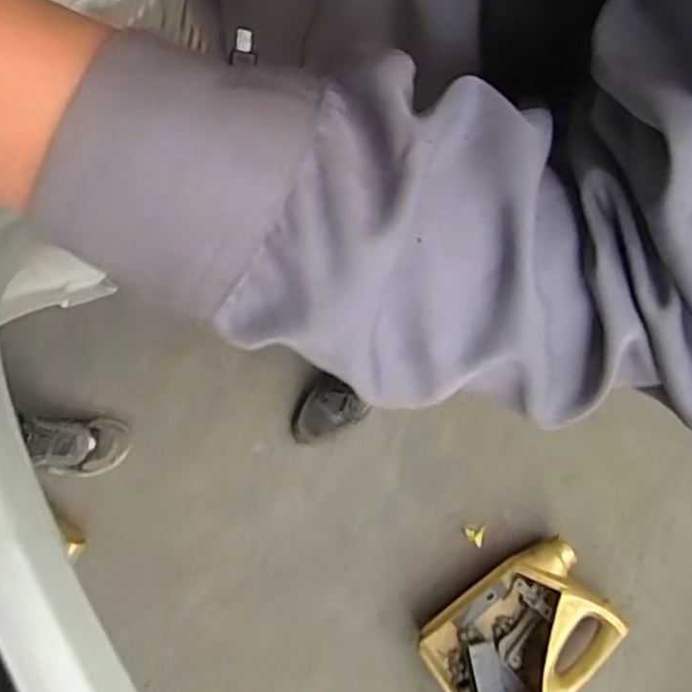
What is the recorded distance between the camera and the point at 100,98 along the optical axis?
0.459ft

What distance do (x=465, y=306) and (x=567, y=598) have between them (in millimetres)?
1057

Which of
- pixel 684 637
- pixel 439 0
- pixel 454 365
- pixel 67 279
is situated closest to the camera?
pixel 454 365

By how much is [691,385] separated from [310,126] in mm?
126

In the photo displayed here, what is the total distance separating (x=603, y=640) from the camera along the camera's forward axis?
42.10 inches

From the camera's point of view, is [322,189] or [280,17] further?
[280,17]

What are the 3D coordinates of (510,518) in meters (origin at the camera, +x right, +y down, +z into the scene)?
(0.294, 0.300, 1.198)

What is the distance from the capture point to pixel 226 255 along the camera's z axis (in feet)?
0.525

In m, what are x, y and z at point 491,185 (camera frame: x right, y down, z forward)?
(0.038, -0.042, 0.170)

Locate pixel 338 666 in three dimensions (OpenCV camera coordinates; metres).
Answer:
(-0.004, 0.539, 1.225)

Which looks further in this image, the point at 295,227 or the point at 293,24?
the point at 293,24

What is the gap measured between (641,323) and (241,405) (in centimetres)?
118.8

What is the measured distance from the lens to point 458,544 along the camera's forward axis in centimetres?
120.8

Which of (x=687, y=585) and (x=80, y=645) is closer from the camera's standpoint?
(x=80, y=645)

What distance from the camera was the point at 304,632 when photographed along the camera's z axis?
4.060 ft

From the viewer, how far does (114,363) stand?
1.420m

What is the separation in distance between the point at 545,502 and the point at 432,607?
10.39 inches

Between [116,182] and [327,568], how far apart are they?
117.4 cm

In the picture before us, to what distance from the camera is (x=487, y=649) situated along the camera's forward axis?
1145mm

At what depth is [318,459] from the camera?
1.271 meters

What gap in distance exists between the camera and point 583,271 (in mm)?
174

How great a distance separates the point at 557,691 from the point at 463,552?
252 millimetres

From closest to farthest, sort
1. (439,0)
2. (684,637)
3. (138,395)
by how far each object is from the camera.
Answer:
1. (439,0)
2. (684,637)
3. (138,395)
